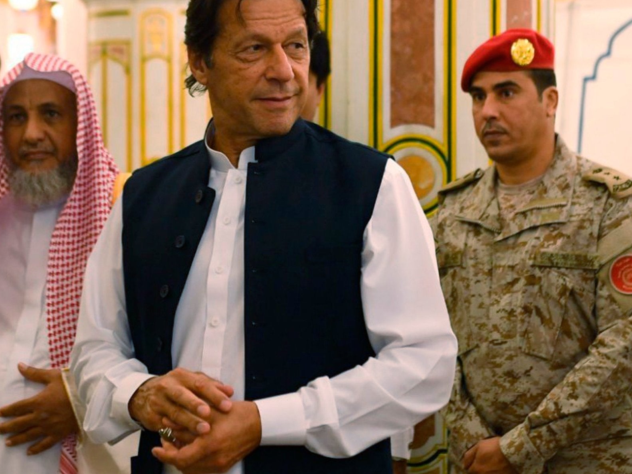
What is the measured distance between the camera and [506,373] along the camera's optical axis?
2.72 meters

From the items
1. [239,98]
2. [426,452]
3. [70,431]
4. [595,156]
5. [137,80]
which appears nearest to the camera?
[239,98]

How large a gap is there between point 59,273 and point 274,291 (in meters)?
0.90

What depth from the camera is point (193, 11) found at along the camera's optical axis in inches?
78.2

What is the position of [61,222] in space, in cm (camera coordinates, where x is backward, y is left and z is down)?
(-265, 55, -3)

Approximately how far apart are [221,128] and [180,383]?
45 centimetres

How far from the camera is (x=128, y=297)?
205 cm

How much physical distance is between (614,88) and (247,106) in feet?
14.0

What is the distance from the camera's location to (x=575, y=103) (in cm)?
595

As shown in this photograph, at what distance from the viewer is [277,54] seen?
6.27ft

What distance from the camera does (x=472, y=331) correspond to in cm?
278

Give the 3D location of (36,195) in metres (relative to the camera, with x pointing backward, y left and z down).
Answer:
(-2.67, 0.61, -0.09)

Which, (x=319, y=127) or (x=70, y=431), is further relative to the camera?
(x=70, y=431)

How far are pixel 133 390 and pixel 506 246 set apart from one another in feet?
3.74

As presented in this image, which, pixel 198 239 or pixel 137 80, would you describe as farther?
pixel 137 80

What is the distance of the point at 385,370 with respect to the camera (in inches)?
71.1

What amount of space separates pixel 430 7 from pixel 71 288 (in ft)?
4.18

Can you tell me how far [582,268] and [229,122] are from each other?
3.29 ft

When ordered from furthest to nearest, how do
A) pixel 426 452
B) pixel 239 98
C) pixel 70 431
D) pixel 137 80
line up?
pixel 137 80 → pixel 426 452 → pixel 70 431 → pixel 239 98

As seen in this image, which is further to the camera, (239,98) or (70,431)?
(70,431)

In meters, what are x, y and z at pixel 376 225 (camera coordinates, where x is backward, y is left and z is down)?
(-1.88, -0.09, -0.02)

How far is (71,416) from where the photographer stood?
2.51 m

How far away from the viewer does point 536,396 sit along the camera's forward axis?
268 centimetres
